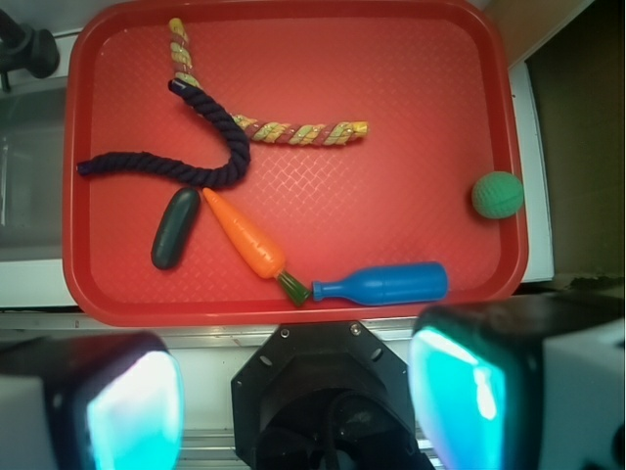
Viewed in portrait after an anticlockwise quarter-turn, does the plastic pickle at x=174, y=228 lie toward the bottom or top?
bottom
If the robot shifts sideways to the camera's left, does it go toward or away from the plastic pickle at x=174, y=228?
toward
